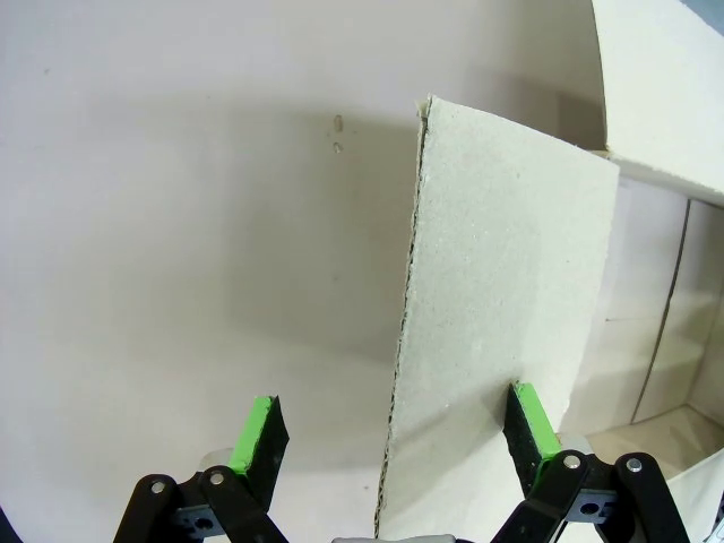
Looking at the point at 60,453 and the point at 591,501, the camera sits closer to the point at 591,501.
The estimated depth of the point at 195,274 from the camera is 233 millimeters.
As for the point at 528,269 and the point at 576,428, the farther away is the point at 576,428.
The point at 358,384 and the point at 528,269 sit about 174 millimeters from each other.
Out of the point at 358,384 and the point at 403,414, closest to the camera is the point at 403,414.
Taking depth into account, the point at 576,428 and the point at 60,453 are 456 millimeters apart.
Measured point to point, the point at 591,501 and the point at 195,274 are 226 millimeters apart.
